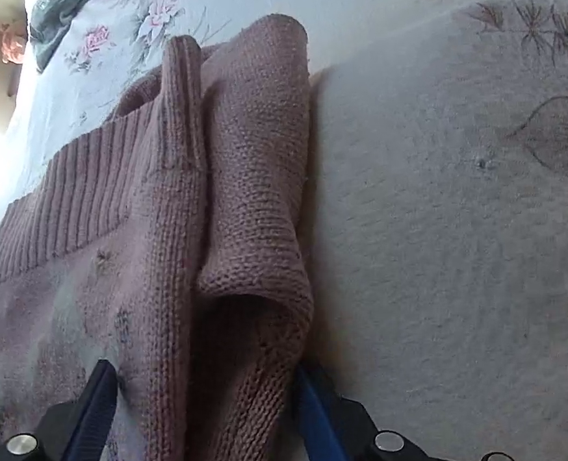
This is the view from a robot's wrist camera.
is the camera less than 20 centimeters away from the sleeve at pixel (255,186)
Yes

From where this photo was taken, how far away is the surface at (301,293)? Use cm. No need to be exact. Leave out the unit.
10

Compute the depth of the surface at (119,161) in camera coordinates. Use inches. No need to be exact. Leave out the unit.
7

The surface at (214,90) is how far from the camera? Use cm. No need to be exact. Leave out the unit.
16

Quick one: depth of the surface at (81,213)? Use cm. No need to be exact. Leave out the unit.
17

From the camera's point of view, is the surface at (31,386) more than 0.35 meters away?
No

